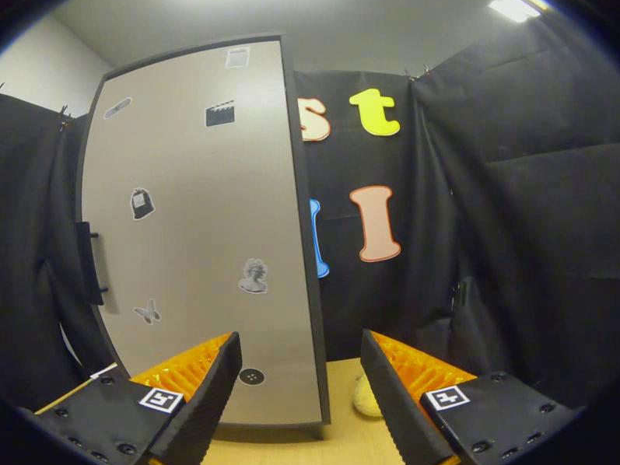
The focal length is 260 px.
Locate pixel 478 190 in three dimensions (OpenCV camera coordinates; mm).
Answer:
(461, -128, 561)

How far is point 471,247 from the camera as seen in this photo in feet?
2.00

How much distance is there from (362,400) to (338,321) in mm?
486

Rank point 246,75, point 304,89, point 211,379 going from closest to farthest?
point 211,379 → point 246,75 → point 304,89

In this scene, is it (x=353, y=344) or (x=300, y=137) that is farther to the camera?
(x=353, y=344)

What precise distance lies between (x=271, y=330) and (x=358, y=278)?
676 mm

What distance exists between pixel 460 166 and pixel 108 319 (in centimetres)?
94.1

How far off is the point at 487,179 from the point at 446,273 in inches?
14.25

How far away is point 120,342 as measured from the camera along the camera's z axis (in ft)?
1.02

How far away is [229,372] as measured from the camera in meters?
0.11

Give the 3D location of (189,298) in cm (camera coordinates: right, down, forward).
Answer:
(-17.2, 10.7, 31.5)

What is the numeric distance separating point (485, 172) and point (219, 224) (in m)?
0.65

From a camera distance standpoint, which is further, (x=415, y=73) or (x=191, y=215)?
(x=415, y=73)

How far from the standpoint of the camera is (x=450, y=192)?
0.69 meters

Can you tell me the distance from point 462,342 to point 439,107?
853mm

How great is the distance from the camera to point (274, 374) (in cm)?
33.3

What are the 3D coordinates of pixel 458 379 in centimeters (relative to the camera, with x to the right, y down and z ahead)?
(6.8, 7.5, 7.9)

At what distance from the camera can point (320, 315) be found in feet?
1.08

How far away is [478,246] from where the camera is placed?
0.58 metres

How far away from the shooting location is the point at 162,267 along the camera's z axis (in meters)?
0.31

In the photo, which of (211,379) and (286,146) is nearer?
(211,379)

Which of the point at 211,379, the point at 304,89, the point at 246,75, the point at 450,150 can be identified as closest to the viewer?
the point at 211,379

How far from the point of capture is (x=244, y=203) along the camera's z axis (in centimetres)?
31.2
